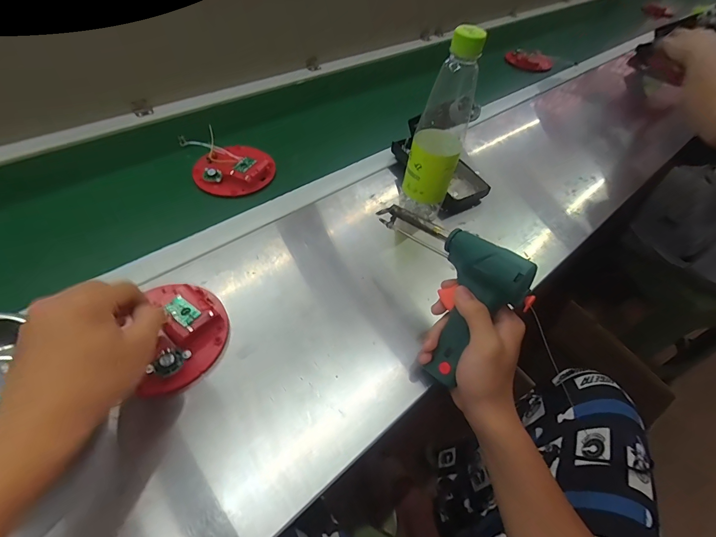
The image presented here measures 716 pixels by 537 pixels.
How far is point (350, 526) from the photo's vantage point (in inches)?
31.12

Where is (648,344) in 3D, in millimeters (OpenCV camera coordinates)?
(1066, 279, 1250)

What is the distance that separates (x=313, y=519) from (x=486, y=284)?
0.307m

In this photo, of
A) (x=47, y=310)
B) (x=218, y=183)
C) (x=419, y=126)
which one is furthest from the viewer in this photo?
(x=218, y=183)

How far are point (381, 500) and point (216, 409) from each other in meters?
0.696

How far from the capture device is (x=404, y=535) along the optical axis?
68.3cm

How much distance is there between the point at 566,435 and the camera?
455 millimetres

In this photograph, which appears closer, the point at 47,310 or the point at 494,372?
the point at 47,310

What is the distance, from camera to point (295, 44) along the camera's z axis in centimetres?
113.4

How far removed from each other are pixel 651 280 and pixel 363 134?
0.930 meters

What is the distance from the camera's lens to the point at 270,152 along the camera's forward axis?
0.587 meters

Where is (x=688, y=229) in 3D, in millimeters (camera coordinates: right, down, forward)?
(774, -92, 798)

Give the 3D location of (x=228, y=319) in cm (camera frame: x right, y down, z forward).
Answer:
(-14.3, 5.6, 37.7)

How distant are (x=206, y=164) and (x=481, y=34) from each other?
414 millimetres

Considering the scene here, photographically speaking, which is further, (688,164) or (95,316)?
(688,164)

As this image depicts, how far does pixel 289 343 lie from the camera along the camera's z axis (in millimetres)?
365

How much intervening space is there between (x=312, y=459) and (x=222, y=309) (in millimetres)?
184

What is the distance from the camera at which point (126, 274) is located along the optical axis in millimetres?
410

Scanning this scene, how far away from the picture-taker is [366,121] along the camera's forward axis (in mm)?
516

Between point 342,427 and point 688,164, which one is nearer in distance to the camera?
point 342,427

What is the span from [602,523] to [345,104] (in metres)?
0.636

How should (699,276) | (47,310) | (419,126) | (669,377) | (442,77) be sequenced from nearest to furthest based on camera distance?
(47,310) < (442,77) < (419,126) < (699,276) < (669,377)

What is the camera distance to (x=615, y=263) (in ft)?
3.375
